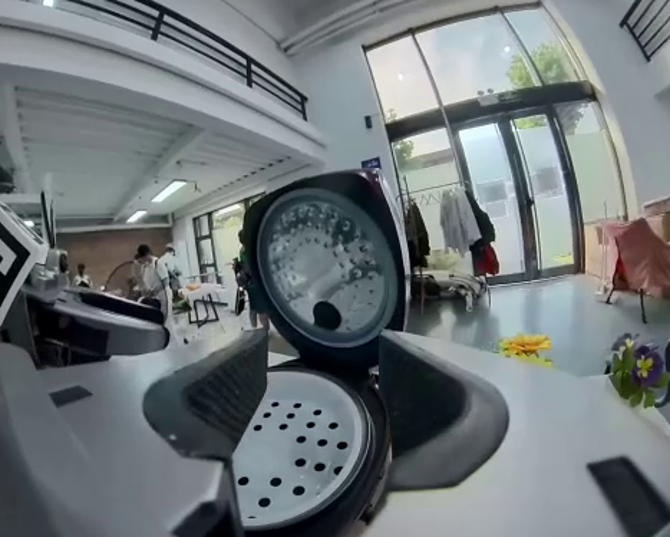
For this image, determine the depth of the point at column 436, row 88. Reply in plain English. In camera coordinates, the point at column 436, row 88 has a depth of 2447 mm.
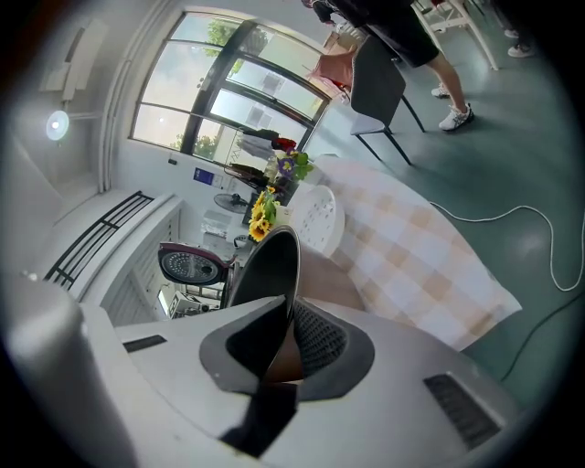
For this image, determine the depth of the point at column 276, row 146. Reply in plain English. In camera coordinates, the point at column 276, row 146 has a depth of 2525 mm.
